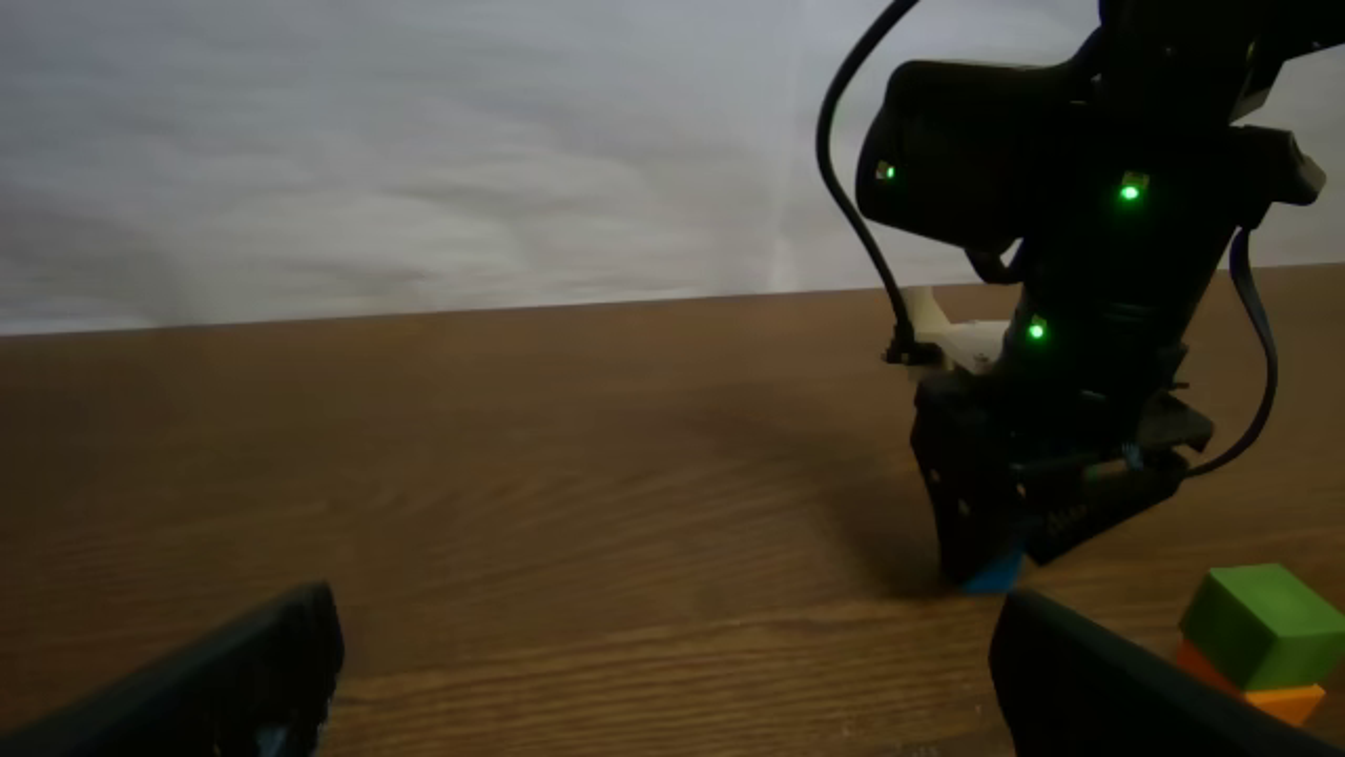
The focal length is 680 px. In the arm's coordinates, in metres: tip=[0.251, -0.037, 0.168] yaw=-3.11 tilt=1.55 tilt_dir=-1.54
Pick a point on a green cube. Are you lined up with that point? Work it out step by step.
Green cube: at (1264, 627)
Spot straight below the gripper: below the image
Offset right in the image ≈ 0.186 m
Offset up in the image ≈ 0.094 m
Image right, in the arm's axes = (cos(yaw), sin(yaw)) = (cos(-3.11), sin(-3.11)) = (-1.000, -0.032)
Image up, in the arm's axes = (-sin(yaw), cos(yaw)) = (0.032, -1.000)
Move = offset right × image right + offset up × image up = 0.186 × (-1.000, -0.032) + 0.094 × (0.032, -1.000) = (-0.183, -0.100) m
New position = tip + move = (0.251, -0.037) + (-0.183, -0.100) = (0.068, -0.137) m
Length of the move = √((-0.183)² + (-0.100)²) = 0.209 m
Lined up (within 0.02 m)? 0.209 ≥ 0.02, so no
